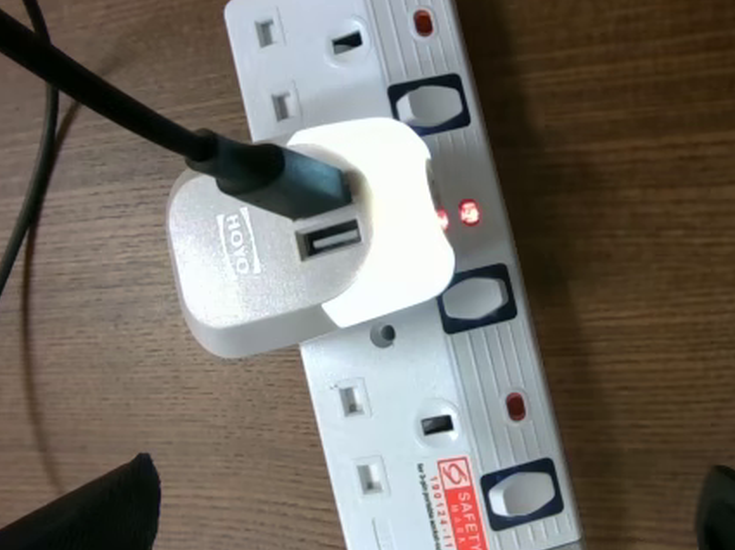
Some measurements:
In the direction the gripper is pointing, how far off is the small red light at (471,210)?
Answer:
About 0.077 m
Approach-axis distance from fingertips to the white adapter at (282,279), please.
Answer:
About 0.043 m
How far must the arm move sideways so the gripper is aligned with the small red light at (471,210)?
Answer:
Right by 0.011 m
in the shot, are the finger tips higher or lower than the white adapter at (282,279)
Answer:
Lower
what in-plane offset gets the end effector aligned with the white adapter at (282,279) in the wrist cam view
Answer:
Left by 0.033 m, up by 0.021 m
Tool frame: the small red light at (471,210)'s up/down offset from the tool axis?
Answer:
Up by 0.027 m
